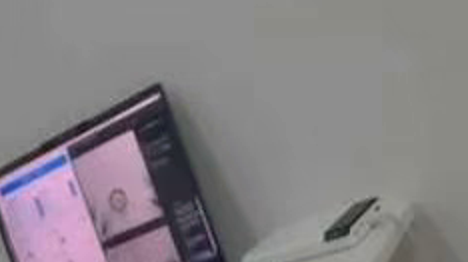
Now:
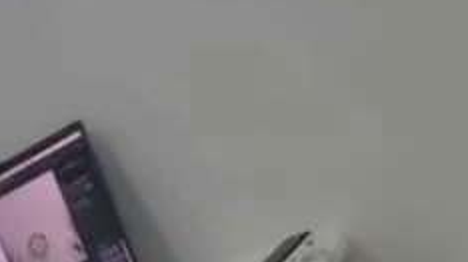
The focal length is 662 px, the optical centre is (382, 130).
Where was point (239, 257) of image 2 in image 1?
[304, 220]
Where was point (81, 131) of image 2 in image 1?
[160, 92]
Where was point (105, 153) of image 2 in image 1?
[183, 112]
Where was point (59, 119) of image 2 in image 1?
[139, 77]
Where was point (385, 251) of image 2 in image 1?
[450, 219]
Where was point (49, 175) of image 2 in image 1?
[129, 134]
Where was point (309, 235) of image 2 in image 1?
[376, 200]
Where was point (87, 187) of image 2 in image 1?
[165, 147]
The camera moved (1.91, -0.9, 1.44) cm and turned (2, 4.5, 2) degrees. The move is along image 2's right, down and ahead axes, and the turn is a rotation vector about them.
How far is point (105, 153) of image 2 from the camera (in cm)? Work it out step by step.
Same point in image 1: (183, 112)
Lens distortion: small
Without the rotation = (183, 112) rotated by (-2, -4.5, -2) degrees = (125, 143)
Shift in x = 125 − 105 = 20 px
Pixels from centre = 125 − 382 = -257 px
Depth = (focal length × move right − pixels from centre × move ahead) ÷ shift = (662 × 1.91 − (-257) × 1.44) ÷ 20 = (1264.42 − (-370.08)) ÷ 20 = 1634.5 ÷ 20 = 81.7 cm
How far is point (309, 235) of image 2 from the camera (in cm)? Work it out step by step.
Same point in image 1: (376, 200)
Lens distortion: small
Without the rotation = (376, 200) rotated by (-2, -4.5, -2) degrees = (327, 225)
Shift in x = 327 − 309 = 18 px
Pixels from centre = 327 − 382 = -55 px
Depth = (focal length × move right − pixels from centre × move ahead) ÷ shift = (662 × 1.91 − (-55) × 1.44) ÷ 18 = (1264.42 − (-79.2)) ÷ 18 = 1343.62 ÷ 18 = 74.6 cm
